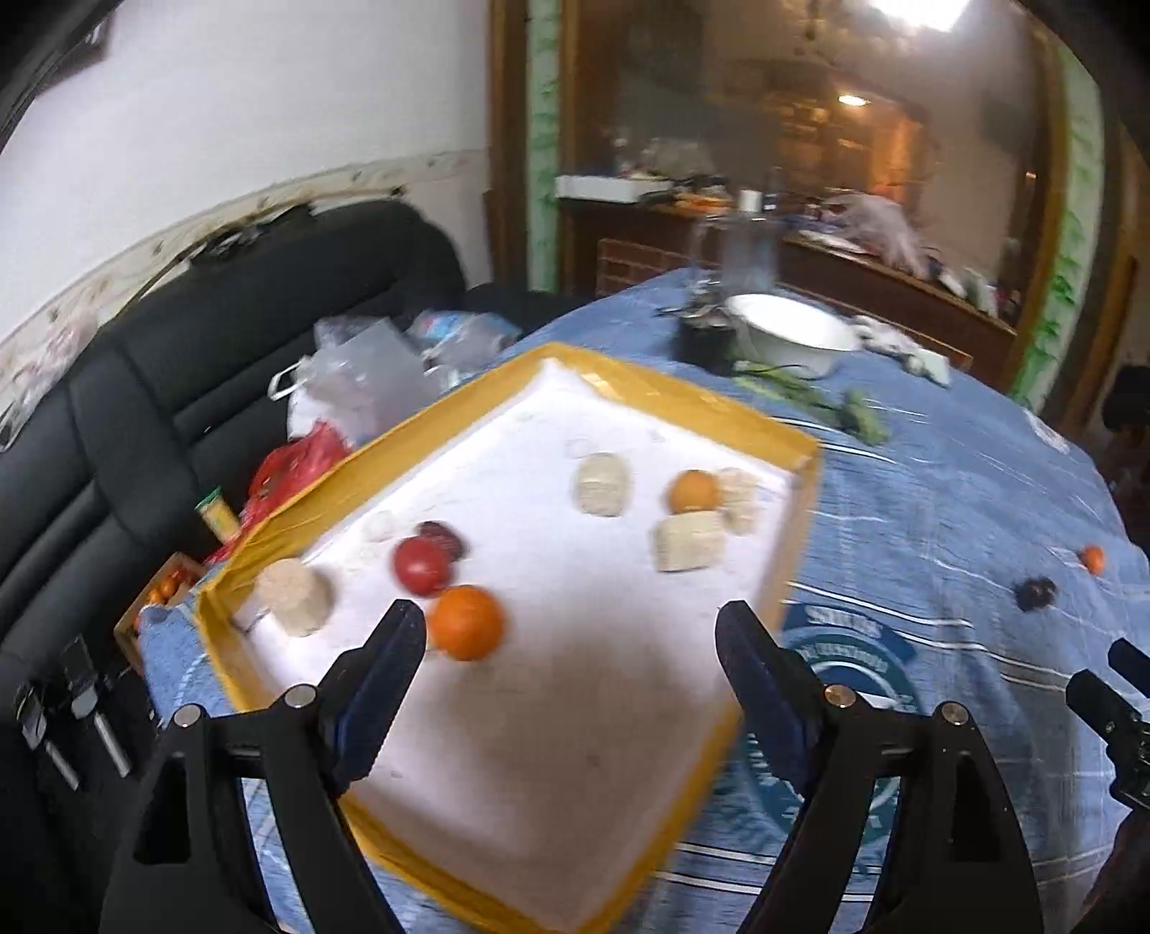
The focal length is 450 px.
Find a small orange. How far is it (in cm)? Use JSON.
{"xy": [465, 623], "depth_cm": 18.4}
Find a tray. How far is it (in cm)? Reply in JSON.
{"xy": [537, 777], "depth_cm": 15.6}
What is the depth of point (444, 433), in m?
0.293
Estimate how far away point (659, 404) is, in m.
0.331
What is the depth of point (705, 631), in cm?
21.1
